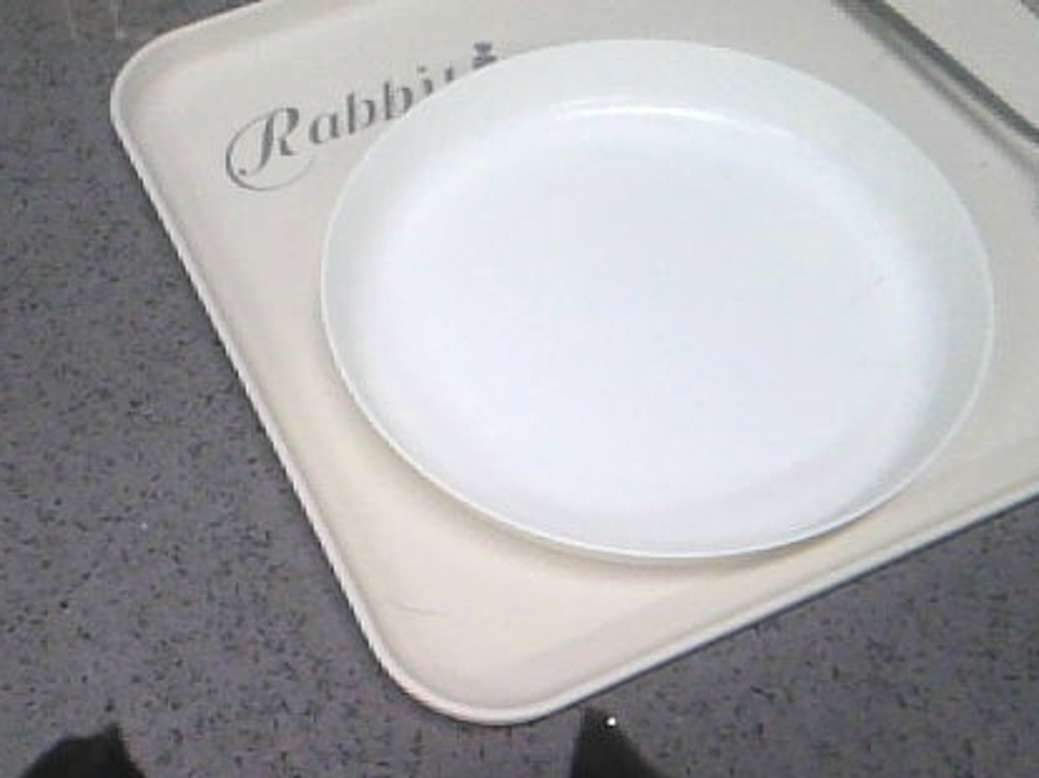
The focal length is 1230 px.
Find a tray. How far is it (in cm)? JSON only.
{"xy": [252, 111], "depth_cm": 41.1}
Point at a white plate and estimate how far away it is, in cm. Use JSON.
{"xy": [658, 299], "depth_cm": 36.2}
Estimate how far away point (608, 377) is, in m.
0.350
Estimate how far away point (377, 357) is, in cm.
35.3
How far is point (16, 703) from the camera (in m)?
0.315
